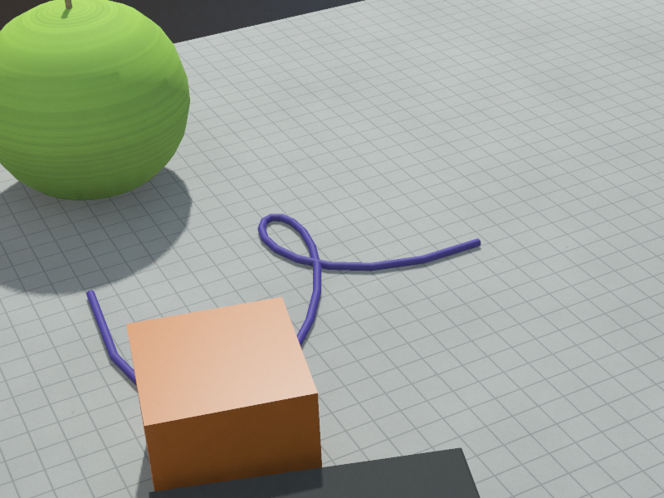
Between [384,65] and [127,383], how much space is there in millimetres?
258

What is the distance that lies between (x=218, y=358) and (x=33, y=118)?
0.161 metres

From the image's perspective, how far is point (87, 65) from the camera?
43.7 centimetres

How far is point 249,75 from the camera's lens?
581mm

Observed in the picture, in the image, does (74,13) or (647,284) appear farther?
(74,13)

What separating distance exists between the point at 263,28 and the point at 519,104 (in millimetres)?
159

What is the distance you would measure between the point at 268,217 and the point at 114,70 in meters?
0.081

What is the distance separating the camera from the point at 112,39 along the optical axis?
44.4cm

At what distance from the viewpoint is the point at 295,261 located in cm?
43.8

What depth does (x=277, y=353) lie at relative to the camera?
0.322m

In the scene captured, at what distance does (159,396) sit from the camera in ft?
1.012

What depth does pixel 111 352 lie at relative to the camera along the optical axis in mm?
394

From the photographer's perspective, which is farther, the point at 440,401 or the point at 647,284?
the point at 647,284

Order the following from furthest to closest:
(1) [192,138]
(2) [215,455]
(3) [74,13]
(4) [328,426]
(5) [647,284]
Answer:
(1) [192,138] > (3) [74,13] > (5) [647,284] > (4) [328,426] > (2) [215,455]

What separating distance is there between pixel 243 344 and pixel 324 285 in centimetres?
10.5

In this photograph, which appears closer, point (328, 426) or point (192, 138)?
point (328, 426)

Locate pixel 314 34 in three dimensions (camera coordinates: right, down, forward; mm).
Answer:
(-9, -112, 621)

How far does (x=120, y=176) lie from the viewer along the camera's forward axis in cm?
45.7

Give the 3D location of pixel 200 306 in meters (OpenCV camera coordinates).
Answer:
(-0.046, 0.020, 0.419)

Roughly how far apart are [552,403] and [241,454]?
108mm

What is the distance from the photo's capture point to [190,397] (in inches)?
12.12

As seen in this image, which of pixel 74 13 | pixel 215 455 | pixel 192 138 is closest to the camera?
pixel 215 455

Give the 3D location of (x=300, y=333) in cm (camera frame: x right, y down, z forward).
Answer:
(-1.1, 2.8, 39.9)
